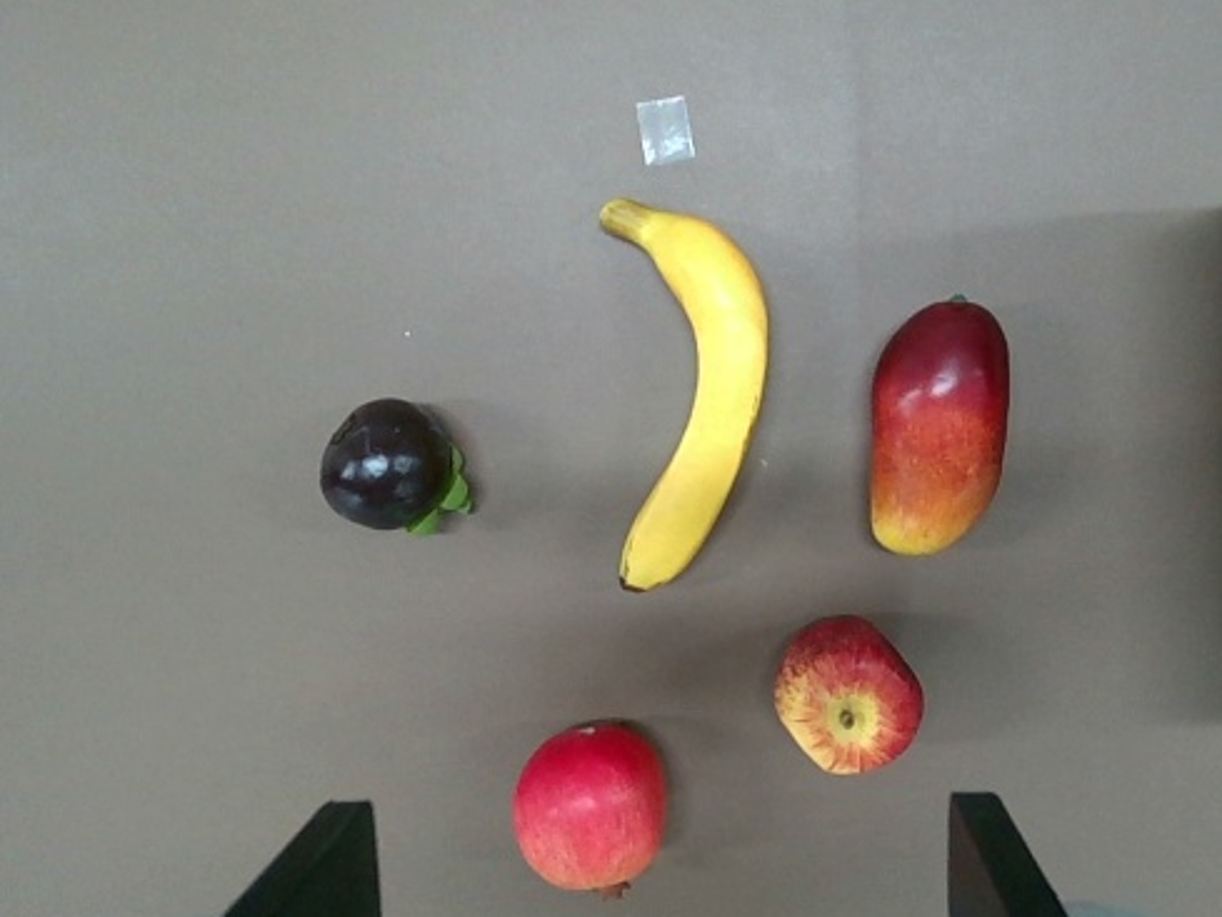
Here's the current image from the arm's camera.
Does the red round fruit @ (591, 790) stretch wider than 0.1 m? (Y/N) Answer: N.
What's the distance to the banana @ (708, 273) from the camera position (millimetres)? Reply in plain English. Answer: The distance between the lens and the banana @ (708, 273) is 445 mm.
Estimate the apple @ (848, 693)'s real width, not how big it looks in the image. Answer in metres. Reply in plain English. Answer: To grasp the apple @ (848, 693), the gripper must open about 0.062 m.
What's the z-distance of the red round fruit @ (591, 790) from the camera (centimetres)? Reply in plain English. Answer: The camera sees the red round fruit @ (591, 790) at a depth of 46.1 cm.
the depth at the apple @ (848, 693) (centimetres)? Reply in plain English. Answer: The estimated depth of the apple @ (848, 693) from the camera is 44.8 cm.
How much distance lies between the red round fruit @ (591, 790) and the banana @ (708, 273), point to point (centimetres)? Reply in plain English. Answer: The distance separating the red round fruit @ (591, 790) and the banana @ (708, 273) is roughly 25.1 cm.
